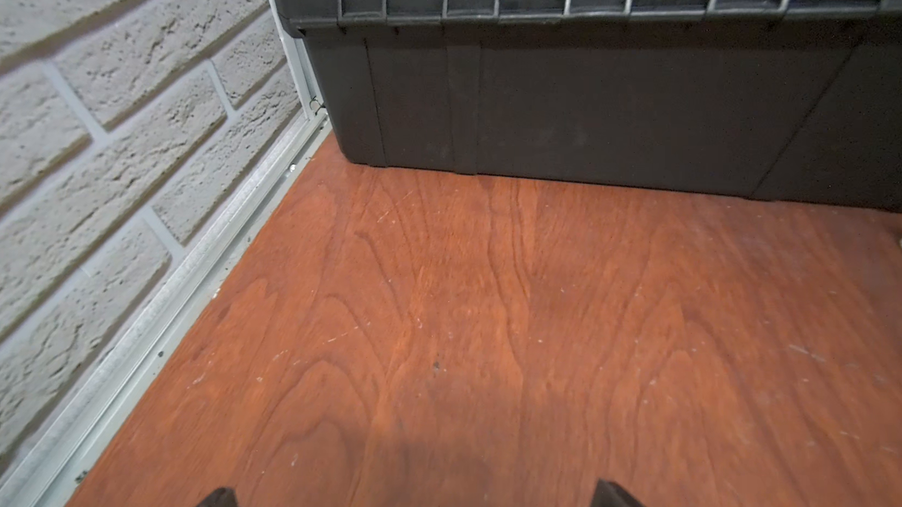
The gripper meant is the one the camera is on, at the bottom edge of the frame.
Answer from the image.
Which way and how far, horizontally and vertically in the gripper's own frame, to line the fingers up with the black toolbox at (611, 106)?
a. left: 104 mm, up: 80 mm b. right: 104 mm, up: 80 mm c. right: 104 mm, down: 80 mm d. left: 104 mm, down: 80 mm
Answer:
b
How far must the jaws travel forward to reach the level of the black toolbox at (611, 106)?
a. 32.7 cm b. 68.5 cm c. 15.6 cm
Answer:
c
